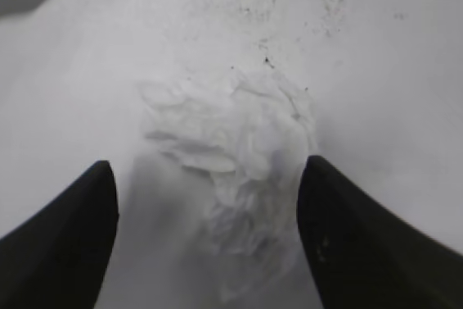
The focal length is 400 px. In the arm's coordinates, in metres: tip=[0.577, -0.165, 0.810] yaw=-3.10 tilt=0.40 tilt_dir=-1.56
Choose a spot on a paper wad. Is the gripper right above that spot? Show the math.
Paper wad: at (232, 143)
Where the gripper would land: (207, 178)
Gap right in the picture: about 0.009 m
Gap up in the picture: about 0.014 m
Picture right, in the arm's axes = (cos(yaw), sin(yaw)) = (cos(-3.10), sin(-3.10)) = (-0.999, -0.042)
Picture up, in the arm's axes = (-sin(yaw), cos(yaw)) = (0.042, -0.999)
Move = gap right * picture right + gap up * picture up = 0.009 * (-0.999, -0.042) + 0.014 * (0.042, -0.999) = (-0.008, -0.014) m
New position = tip + move = (0.577, -0.165) + (-0.008, -0.014) = (0.569, -0.179) m
Distance to move = sqrt((-0.008)^2 + (-0.014)^2) = 0.016 m
Lined up (within 0.02 m)? 0.016 < 0.02, so yes
